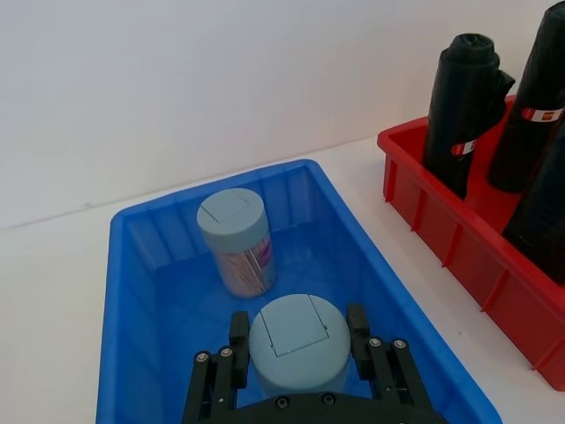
Seen from the camera, the spot at pixel (540,283) lies at a depth of 195 millimetres.
Between the spot at pixel (530,322) and the spot at pixel (312,156), the one closer to the camera is the spot at pixel (530,322).
The spot at pixel (397,52) and the spot at pixel (40,313) differ in depth, and the closer of them is the spot at pixel (40,313).
Taking depth into account, the spot at pixel (40,313) and the spot at pixel (397,52) are 442 millimetres apart.
Relative to the camera, the spot at pixel (214,162) sits at a depth of 411 millimetres.
Taking depth into account, the spot at pixel (214,162) and the spot at pixel (312,156) are 121 millimetres apart.
